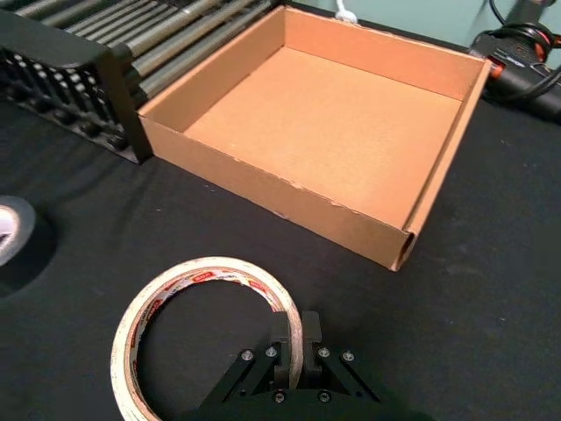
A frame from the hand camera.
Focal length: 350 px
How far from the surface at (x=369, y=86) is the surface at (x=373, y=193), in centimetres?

13.2 cm

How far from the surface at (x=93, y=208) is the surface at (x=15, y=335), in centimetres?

8.9 cm

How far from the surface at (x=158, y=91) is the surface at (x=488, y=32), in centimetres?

28.2 cm

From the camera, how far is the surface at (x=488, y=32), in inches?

11.7 in

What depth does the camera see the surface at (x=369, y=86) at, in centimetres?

32.0 cm

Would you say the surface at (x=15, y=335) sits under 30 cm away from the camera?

Yep

